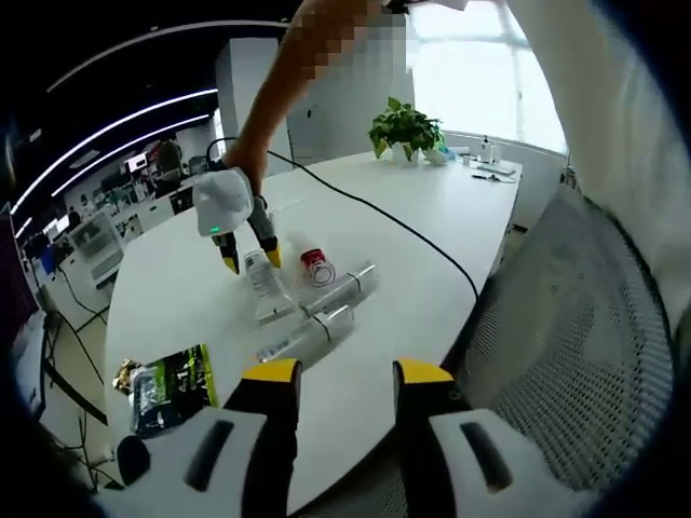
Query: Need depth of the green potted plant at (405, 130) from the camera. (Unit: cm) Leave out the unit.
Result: 94.1
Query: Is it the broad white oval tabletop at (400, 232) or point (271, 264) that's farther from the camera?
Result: broad white oval tabletop at (400, 232)
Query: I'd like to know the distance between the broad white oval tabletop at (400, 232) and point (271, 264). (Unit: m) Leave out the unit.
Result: 0.266
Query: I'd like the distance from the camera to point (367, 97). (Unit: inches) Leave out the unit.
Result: 91.1
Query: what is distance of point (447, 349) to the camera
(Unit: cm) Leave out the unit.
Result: 22.9
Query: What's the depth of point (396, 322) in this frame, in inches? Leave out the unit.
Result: 10.8
